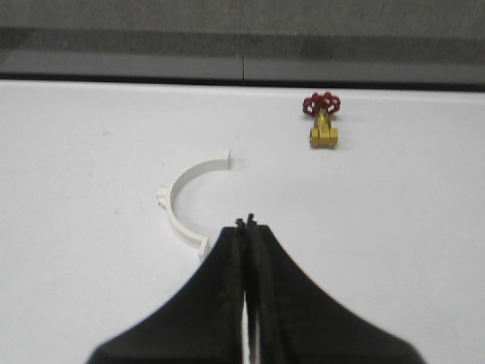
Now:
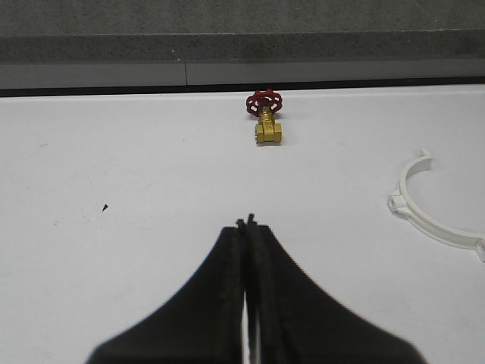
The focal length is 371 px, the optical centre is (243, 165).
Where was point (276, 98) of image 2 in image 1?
[335, 101]
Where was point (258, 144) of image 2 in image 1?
[311, 147]
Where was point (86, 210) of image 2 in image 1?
[143, 204]
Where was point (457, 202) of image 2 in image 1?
out of view
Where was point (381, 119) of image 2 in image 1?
[445, 130]
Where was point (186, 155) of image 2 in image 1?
[239, 155]
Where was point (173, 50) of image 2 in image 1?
[232, 47]
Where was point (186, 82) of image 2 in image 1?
[244, 76]
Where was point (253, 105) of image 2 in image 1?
[310, 106]
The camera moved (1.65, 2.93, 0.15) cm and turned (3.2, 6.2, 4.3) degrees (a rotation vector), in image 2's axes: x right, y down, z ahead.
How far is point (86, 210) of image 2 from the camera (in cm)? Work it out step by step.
Match in image 1: (143, 204)
Lens distortion: small
With the camera's turn undone = (143, 204) rotated by (-3.2, -6.2, -4.3) degrees = (102, 236)
Parallax in y = 236 - 210 = 26 px
Pixels from centre = 236 - 165 = 71 px
Depth = (focal length * move down - pixels from centre * move ahead) / parallax = (371 * 2.93 - 71 * 0.15) / 26 = (1087.03 - 10.65) / 26 = 1076.38 / 26 = 41.4 cm
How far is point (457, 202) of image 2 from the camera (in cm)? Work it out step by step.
Match in image 1: out of view, so can't triangulate
Estimated depth ~ 42.6 cm
